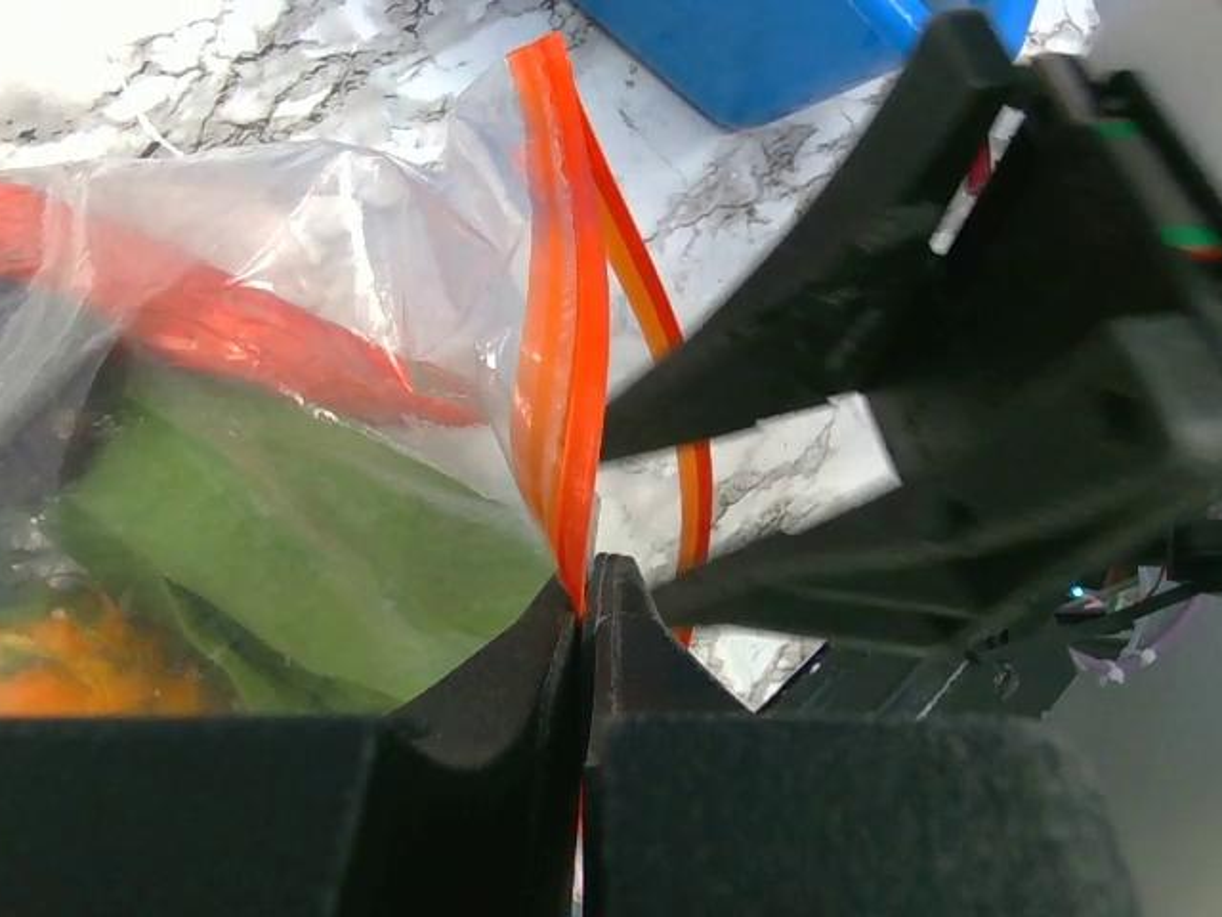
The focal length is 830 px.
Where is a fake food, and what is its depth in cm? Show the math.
Pixel: (294, 535)
Edges: (229, 675), (363, 432)
Size in pixels = √((363 − 229)² + (675 − 432)²) = 277 px
Actual size ≈ 7.5 cm
Depth = focal length × actual size / size in pixels = 830 × 7.5 / 277 = 22.5 cm
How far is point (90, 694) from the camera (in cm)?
19.8
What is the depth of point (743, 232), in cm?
38.3
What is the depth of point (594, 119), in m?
0.348
